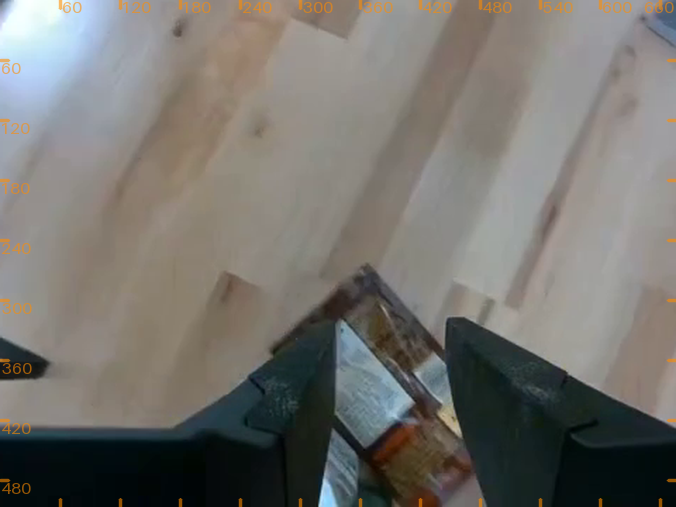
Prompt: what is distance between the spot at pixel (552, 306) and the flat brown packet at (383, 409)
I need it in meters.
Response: 0.118 meters

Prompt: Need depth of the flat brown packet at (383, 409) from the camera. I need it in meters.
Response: 0.249 meters

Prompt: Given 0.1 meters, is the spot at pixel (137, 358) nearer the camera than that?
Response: no

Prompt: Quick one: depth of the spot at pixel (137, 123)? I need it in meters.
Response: 0.312 meters

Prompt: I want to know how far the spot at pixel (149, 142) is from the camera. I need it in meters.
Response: 0.308 meters

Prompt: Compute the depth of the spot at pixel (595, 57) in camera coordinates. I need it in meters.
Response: 0.304 meters

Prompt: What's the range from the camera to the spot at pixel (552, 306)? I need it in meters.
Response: 0.269 meters

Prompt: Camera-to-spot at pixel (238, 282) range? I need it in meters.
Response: 0.283 meters

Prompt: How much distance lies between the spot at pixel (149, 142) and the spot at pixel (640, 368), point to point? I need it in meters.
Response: 0.336 meters

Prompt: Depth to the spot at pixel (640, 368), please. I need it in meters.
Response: 0.259 meters

